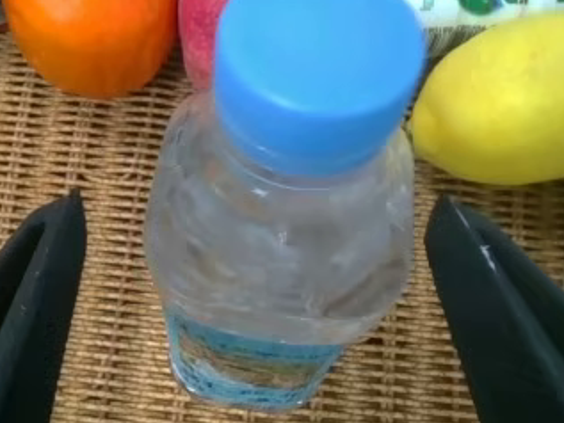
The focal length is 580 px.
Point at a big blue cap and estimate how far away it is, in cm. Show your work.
Position in the image: (319, 39)
Endpoints: (217, 38), (408, 101)
Size in pixels = sqrt((408 - 217)**2 + (101 - 38)**2) = 201 px
Actual size ~ 3.0 cm
Distance = focal length * actual size / size in pixels = 580 * 3.0 / 201 = 8.7 cm
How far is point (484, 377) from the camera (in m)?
0.10
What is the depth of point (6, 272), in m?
0.10
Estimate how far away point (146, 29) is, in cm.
23.0
